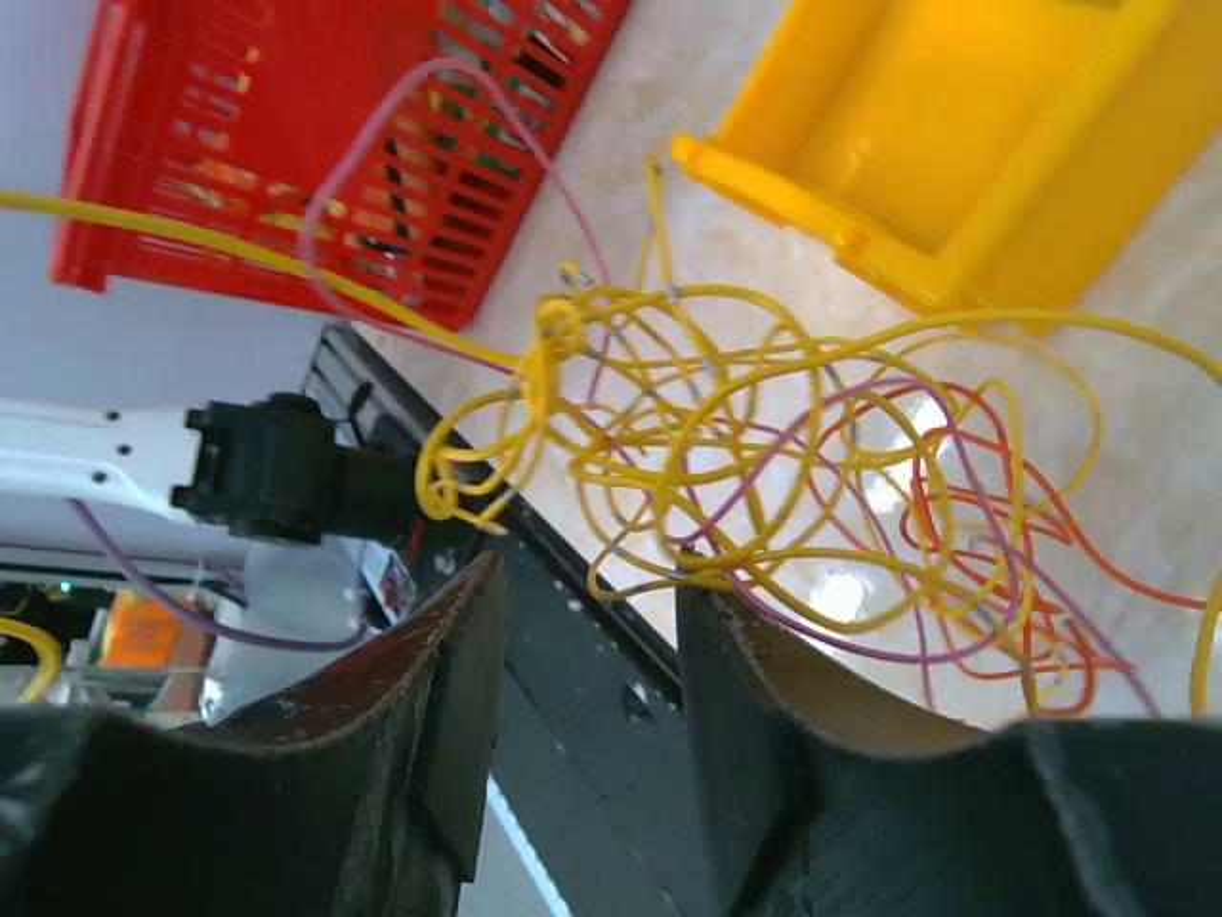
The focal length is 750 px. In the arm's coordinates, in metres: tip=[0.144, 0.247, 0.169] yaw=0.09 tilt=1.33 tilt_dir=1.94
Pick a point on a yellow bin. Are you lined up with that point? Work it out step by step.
Yellow bin: at (978, 148)
Going straight down, the gripper lands at: (946, 628)
Gap right in the image ≈ 0.041 m
Gap up in the image ≈ 0.169 m
Image right, in the arm's axes = (cos(yaw), sin(yaw)) = (cos(0.09), sin(0.09)) = (0.996, 0.090)
Image up, in the arm's axes = (-sin(yaw), cos(yaw)) = (-0.090, 0.996)
Move = gap right × image right + gap up × image up = 0.041 × (0.996, 0.090) + 0.169 × (-0.090, 0.996) = (0.026, 0.172) m
Goal = tip + move = (0.144, 0.247) + (0.026, 0.172) = (0.170, 0.419) m
Length of the move = √(0.026² + 0.172²) = 0.174 m
Lined up (within 0.02 m)? 0.174 ≥ 0.02, so no
